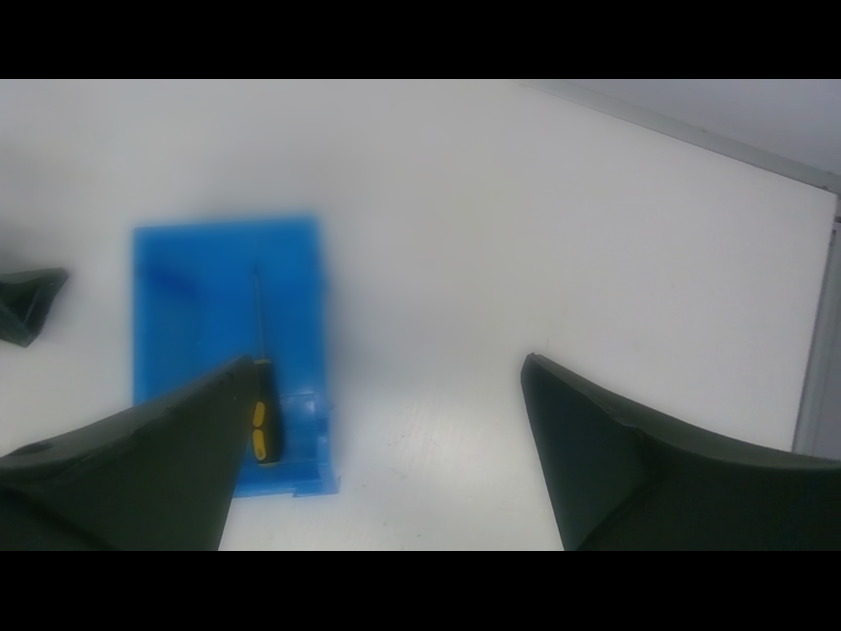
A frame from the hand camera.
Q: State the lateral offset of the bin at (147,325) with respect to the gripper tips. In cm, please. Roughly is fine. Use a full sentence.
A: Measured left/right from the fingertips, the bin at (147,325) sits 20 centimetres left.
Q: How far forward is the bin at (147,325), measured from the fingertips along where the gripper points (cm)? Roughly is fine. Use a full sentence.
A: Measured along the approach axis, the fingertips are short of the bin at (147,325) by 14 centimetres.
